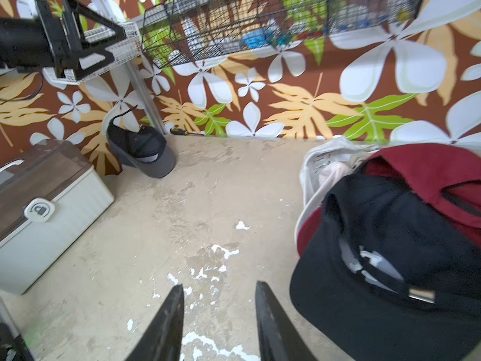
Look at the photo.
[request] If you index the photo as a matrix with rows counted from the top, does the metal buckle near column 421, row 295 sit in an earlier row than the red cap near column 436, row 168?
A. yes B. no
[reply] B. no
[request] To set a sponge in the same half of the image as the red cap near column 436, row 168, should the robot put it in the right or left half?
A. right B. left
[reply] A. right
